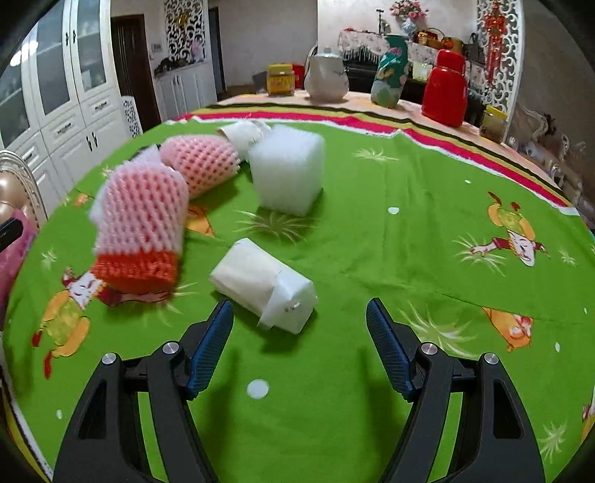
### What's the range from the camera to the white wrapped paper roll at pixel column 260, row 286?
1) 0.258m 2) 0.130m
2) 0.130m

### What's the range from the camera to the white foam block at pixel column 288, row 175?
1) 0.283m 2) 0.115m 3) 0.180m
3) 0.180m

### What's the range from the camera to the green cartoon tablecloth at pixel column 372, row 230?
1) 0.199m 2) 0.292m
1) 0.199m

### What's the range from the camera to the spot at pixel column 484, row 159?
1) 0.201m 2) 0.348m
2) 0.348m

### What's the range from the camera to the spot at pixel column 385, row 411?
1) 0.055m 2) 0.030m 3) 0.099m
3) 0.099m

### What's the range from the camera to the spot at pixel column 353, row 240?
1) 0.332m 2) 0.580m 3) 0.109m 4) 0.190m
4) 0.190m

